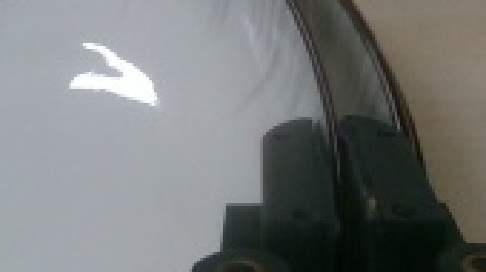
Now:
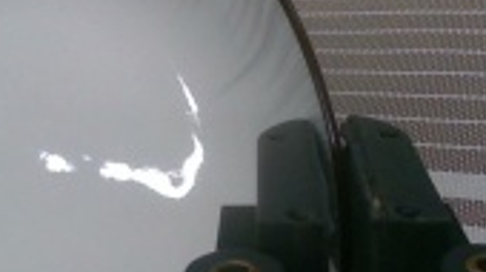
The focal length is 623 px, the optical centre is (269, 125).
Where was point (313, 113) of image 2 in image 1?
moved
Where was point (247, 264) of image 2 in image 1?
on the gripper
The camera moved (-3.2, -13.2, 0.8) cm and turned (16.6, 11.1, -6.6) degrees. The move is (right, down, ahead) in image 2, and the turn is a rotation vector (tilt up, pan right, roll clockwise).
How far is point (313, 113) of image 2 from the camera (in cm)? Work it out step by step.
In image 1: it moved, so can't triangulate
Depth ≈ 11.6 cm
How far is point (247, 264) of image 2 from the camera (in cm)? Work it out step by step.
In image 1: it moves with the camera, so can't triangulate
Depth ≈ 7.2 cm
